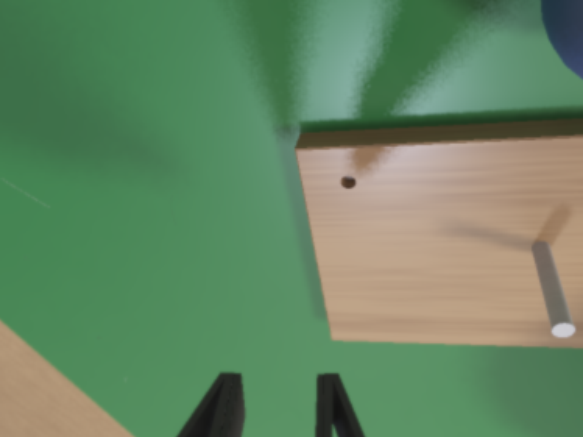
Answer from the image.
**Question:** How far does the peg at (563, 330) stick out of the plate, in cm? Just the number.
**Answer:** 3.0

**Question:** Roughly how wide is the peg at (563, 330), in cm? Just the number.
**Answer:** 0.5

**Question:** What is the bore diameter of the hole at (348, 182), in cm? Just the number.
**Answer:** 0.4

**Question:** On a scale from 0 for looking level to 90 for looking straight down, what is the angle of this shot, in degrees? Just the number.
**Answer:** 50

